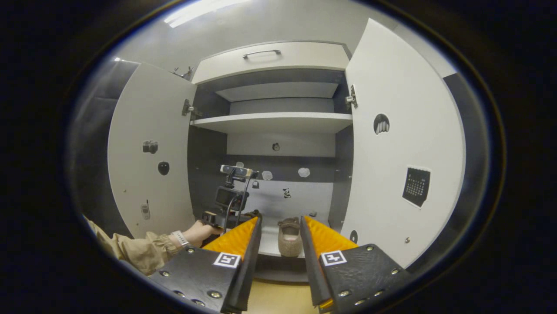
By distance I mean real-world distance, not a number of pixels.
The direct distance between the spot at pixel (200, 117) and the spot at pixel (268, 195) works out to 45.3 centimetres.
From the viewpoint of this photo, the spot at pixel (222, 155) is 58.7 centimetres away.
The distance from the camera to the spot at pixel (200, 117) is 41.3 centimetres.
The camera is separated from the spot at pixel (307, 97) by 54.2 centimetres.
